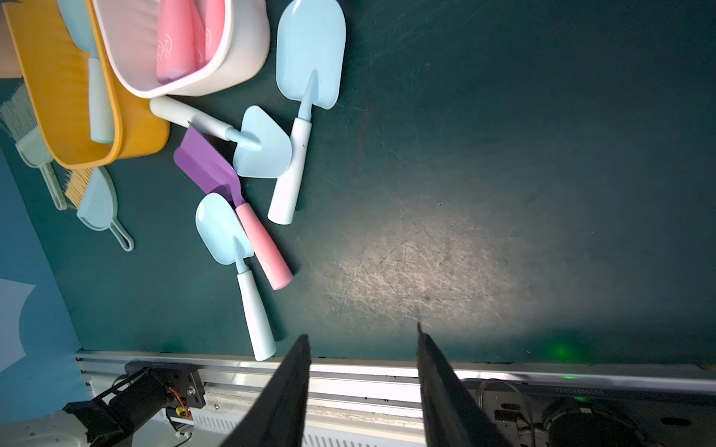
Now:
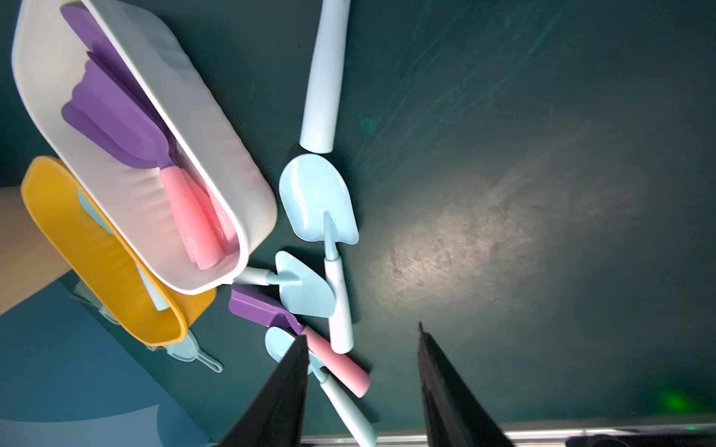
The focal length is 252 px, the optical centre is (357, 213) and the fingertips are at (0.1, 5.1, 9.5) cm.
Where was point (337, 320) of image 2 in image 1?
[285, 183]
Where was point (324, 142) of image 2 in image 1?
out of view
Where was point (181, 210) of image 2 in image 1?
[171, 9]
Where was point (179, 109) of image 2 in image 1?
out of view
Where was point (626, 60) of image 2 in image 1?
out of view
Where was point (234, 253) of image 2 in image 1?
[207, 65]
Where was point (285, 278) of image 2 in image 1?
[246, 137]
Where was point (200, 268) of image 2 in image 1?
[164, 72]
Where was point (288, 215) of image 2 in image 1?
[277, 58]
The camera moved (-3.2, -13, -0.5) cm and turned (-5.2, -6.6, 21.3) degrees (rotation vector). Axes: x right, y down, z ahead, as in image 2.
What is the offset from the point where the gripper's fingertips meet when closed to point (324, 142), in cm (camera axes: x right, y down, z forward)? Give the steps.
In image 1: out of view, so can't triangulate
Depth by eye ≈ 19.2 cm
Right of the camera ≈ -2.5 cm
Down from the camera ≈ -5.0 cm
Offset = (right, down, depth) - fingertips = (-2.5, -5.0, 19.2) - (0.1, 5.1, 9.5) = (-2.6, -10.1, 9.7) cm
Between the fingers? no
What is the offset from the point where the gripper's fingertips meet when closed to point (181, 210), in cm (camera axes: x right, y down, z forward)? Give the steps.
In image 1: (171, 9)
Lens distortion: small, but non-square pixels can throw off triangulation
Depth by eye ≈ 25.0 cm
Right of the camera ≈ -17.6 cm
Down from the camera ≈ -0.2 cm
Offset = (right, down, depth) - fingertips = (-17.6, -0.2, 25.0) - (0.1, 5.1, 9.5) = (-17.7, -5.3, 15.5) cm
Between the fingers? no
